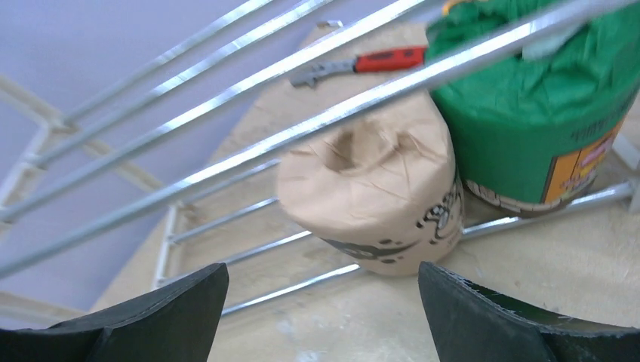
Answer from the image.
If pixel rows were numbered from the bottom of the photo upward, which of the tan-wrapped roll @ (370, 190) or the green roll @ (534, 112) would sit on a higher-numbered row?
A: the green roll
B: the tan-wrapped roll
A

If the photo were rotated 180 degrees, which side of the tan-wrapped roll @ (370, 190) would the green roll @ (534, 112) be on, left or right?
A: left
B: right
A

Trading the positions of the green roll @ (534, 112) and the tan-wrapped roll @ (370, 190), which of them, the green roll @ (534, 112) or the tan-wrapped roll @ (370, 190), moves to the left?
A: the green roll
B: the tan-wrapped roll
A

